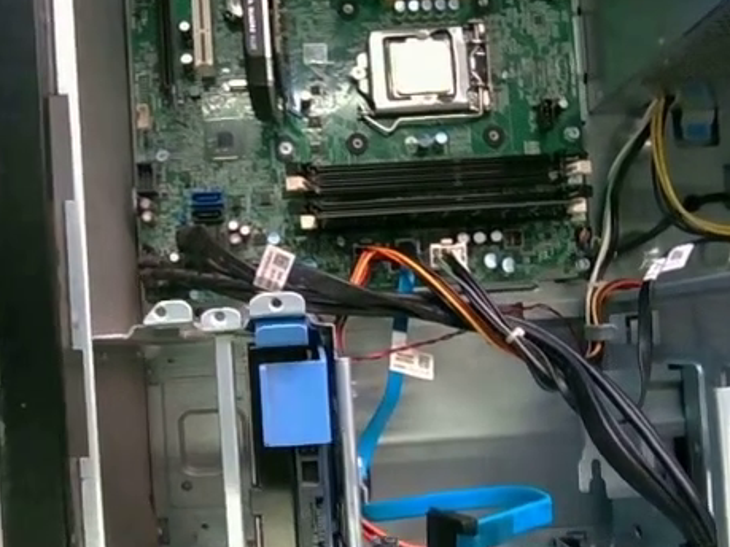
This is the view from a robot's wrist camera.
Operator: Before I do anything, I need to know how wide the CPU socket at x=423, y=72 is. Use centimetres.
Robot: Approximately 4.7 cm.
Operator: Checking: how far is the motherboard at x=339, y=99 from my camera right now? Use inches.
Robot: About 13.4 in.
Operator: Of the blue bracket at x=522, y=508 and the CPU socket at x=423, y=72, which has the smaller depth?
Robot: The blue bracket is the nearer one.
